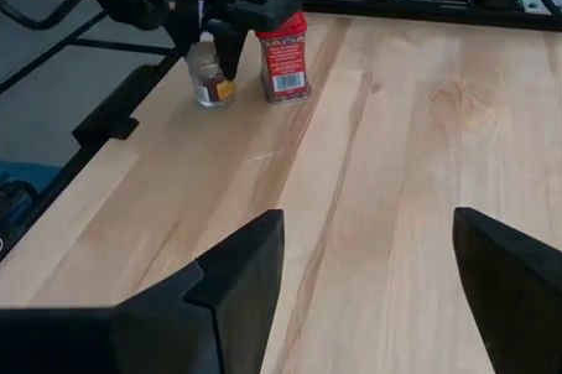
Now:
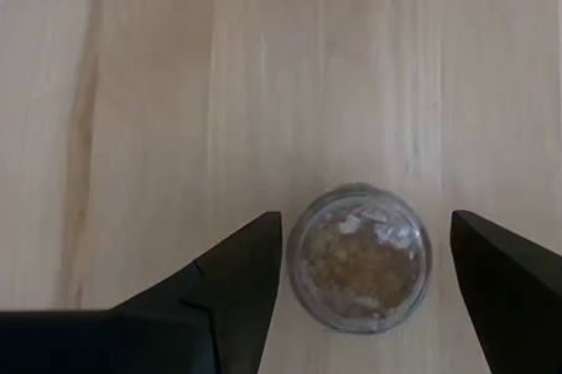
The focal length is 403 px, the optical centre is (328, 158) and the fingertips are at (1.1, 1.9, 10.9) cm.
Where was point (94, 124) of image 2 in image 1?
[316, 281]
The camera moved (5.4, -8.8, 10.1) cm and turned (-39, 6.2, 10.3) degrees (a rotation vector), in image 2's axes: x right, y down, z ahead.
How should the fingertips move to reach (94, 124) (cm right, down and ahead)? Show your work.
In image 1: (316, 281)
Lens distortion: small
With the camera's turn undone = (316, 281) rotated by (39, -6.2, -10.3) degrees = (266, 1)
Disparity in x = 266 − 94 = 172 px
Pixels from centre = 266 − 328 = -62 px
Depth = (focal length × move right − pixels from centre × move ahead) / disparity = (403 × 5.4 − (-62) × 10.1) / 172 = (2176.2 − (-626.2)) / 172 = 2802.4 / 172 = 16.3 cm
Right of the camera = (x − centre x) × depth / focal length = (94 − 328) × 16.3 / 403 = -9.5 cm
Down from the camera = (y − centre y) × depth / focal length = (124 − 158) × 16.3 / 403 = -1.4 cm
From the fingertips = (right, down, depth) − fingertips = (-9.5, -1.4, 16.3) − (1.1, 1.9, 10.9) = (-10.6, -3.3, 5.4) cm
Between the fingers? no
